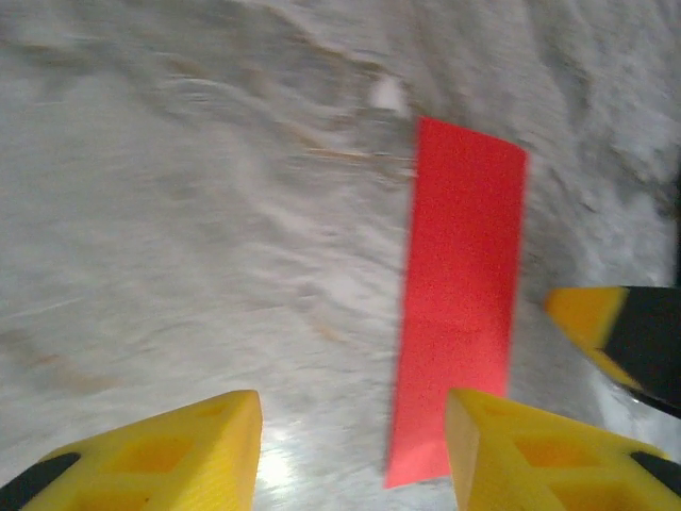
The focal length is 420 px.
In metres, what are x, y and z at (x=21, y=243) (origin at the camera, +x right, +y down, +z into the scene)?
(-0.093, -0.004, 0.118)

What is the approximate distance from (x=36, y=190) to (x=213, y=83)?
2.60 inches

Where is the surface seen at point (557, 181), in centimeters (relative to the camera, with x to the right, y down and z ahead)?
(14.9, -5.3, 29.2)

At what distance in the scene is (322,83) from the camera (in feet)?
0.571

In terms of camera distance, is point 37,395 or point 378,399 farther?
point 378,399

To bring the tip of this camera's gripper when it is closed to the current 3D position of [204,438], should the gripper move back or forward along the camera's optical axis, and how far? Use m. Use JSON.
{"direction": "back", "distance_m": 0.023}

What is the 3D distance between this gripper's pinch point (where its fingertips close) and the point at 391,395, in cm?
12.4

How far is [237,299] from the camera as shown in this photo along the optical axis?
15.8 cm

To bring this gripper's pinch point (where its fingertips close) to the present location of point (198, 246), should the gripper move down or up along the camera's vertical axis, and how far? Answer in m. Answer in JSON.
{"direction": "up", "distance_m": 0.038}

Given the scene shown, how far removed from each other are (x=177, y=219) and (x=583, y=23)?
0.320 metres

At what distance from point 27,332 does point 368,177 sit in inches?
5.46

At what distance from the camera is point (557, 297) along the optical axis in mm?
244

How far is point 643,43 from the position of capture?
0.365 meters

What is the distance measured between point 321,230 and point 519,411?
117 millimetres

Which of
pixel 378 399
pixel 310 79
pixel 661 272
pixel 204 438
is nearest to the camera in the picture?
pixel 204 438

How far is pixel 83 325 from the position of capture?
0.129 m

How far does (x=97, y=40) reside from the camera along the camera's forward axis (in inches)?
4.95

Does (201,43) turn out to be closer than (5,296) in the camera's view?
No

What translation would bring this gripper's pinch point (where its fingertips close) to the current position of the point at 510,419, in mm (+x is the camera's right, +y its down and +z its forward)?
(28, -6, -19)

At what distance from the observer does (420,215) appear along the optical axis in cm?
21.4

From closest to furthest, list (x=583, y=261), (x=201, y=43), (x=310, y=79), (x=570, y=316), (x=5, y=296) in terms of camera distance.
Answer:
1. (x=5, y=296)
2. (x=201, y=43)
3. (x=310, y=79)
4. (x=570, y=316)
5. (x=583, y=261)

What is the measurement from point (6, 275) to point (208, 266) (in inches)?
2.26

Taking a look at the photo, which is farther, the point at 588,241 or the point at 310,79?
the point at 588,241

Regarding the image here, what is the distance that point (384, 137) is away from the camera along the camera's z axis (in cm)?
19.6

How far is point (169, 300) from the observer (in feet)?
0.471

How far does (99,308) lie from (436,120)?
174 mm

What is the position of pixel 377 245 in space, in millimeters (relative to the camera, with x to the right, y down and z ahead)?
(15, -5, 198)
